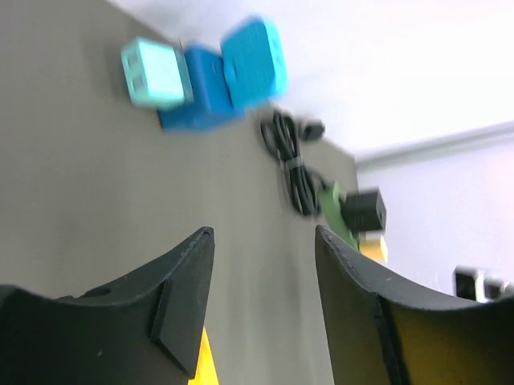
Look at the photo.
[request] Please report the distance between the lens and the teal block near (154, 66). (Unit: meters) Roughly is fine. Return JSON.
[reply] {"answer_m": 0.23}
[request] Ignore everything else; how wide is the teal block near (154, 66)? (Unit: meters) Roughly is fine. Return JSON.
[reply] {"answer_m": 0.05}
